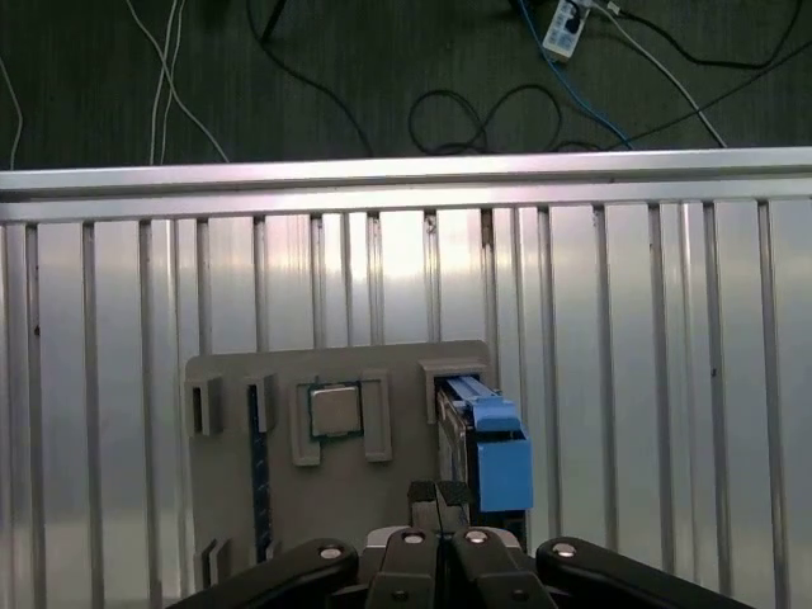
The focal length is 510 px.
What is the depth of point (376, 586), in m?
0.092
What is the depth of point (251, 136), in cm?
119.6
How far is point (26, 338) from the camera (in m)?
0.348
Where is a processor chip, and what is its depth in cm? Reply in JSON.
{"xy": [336, 410], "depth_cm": 33.1}
